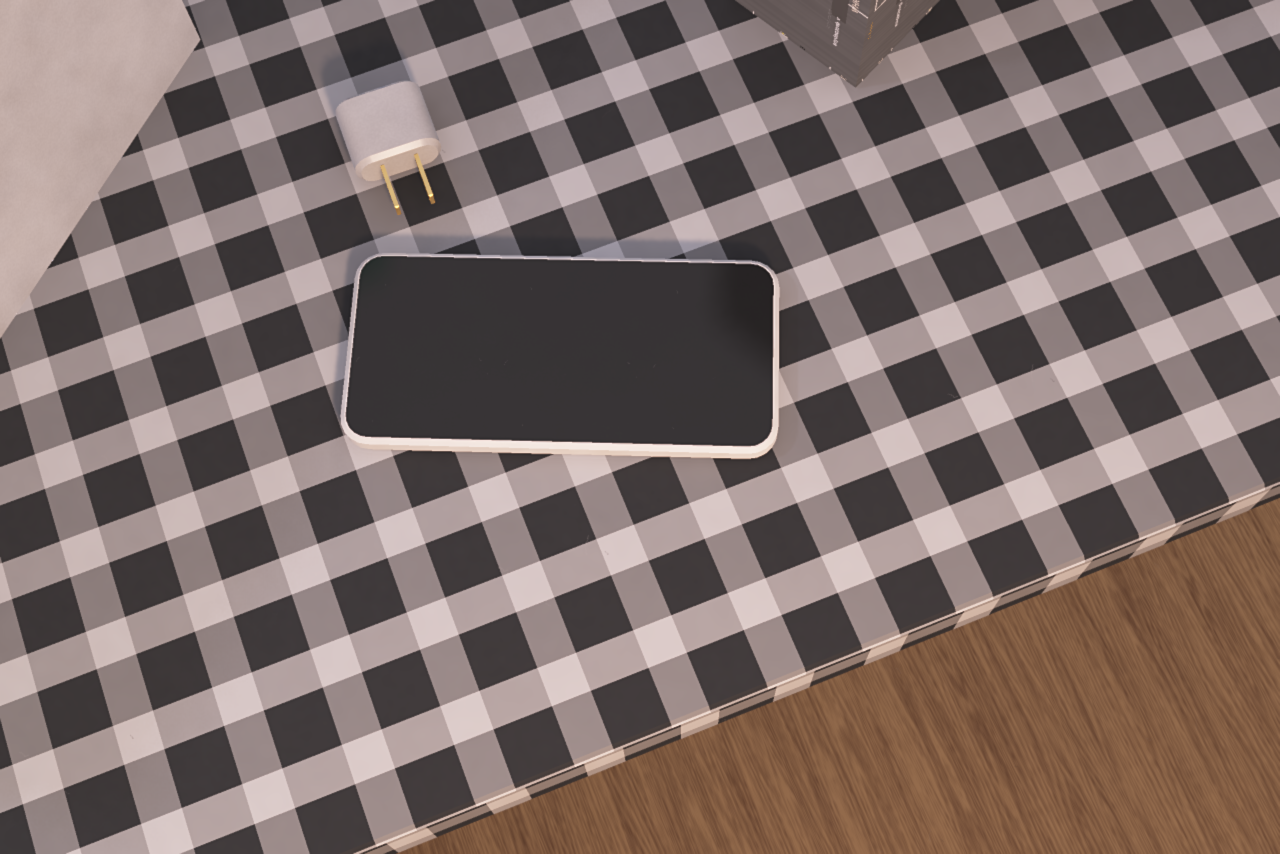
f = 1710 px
Weighing the spot at (1035, 51) against the spot at (1030, 757) for camera distance, the nearer is the spot at (1035, 51).
Seen from the camera, the phone at (563, 355) lies at a depth of 589 millimetres.
The camera is separated from the spot at (31, 264) by 603 millimetres.
The depth at the plug at (389, 133) is 611 millimetres.
The distance separating the spot at (904, 182) and the plug at (389, 133) is roughly 186 millimetres.
In the real scene, the phone at (563, 355) and the spot at (1035, 51) are separated by 214 millimetres, point to point.
The spot at (904, 182) appears at a camera distance of 618 millimetres.
